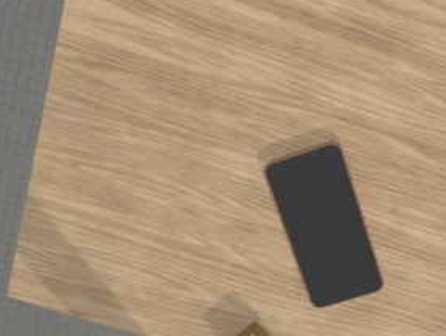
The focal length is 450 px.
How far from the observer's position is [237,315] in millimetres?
437

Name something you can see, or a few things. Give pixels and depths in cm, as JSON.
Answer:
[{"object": "phone", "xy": [325, 225], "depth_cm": 39.3}]

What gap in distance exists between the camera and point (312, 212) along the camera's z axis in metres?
0.393

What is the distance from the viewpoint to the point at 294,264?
1.362 ft

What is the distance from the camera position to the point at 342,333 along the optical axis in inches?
16.62

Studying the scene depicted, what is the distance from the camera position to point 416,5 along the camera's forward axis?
348 mm

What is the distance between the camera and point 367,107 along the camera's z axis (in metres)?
0.372

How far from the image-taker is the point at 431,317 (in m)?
0.403
